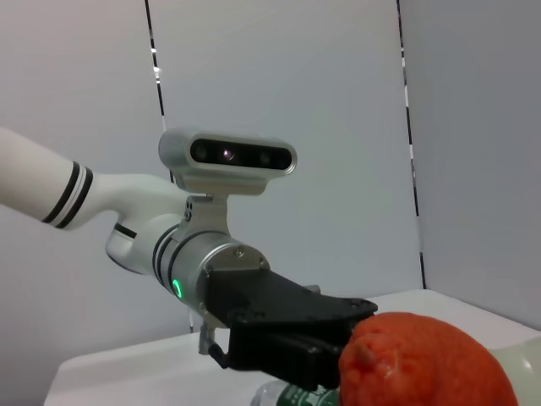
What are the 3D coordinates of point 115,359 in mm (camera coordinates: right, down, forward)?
(-226, 218, 727)

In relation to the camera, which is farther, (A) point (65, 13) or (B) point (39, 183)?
(A) point (65, 13)

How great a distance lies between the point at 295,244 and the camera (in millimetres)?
846

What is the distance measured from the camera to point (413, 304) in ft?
2.66

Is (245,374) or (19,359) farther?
(19,359)

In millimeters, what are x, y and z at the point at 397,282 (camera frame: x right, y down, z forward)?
(210, 135, 889)

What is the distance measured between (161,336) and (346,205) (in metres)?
0.36

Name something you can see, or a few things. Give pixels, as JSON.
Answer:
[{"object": "orange", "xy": [427, 364]}]

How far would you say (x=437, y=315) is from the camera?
74.8 centimetres

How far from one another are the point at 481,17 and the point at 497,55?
0.06 meters

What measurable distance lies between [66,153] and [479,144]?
1.939 feet

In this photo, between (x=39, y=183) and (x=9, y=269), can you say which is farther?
(x=9, y=269)

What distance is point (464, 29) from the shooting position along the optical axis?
711 millimetres

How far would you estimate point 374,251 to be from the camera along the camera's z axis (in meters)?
0.88

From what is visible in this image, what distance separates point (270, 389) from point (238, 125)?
0.47 meters

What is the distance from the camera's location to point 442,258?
2.749 ft

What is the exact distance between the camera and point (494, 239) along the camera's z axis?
0.71 meters

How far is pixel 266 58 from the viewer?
81.5 cm
